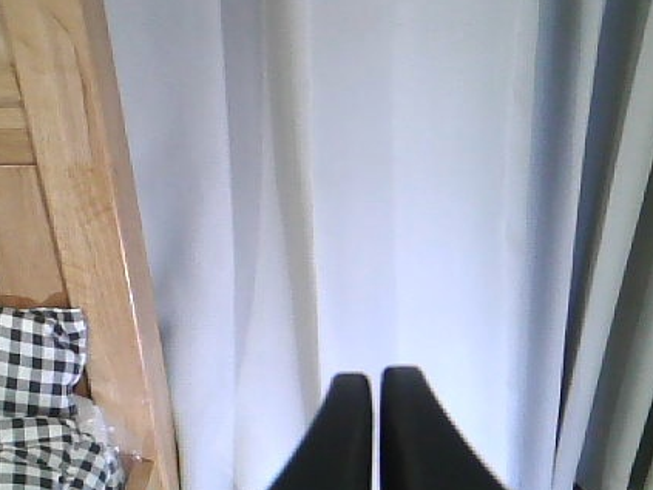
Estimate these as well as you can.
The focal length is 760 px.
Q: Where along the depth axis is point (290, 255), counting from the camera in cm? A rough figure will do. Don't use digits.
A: Eighty-one centimetres
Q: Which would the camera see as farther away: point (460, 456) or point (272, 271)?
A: Point (272, 271)
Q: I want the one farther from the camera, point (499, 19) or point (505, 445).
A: Point (505, 445)
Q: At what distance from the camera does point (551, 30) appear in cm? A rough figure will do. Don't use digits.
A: Eighty-one centimetres
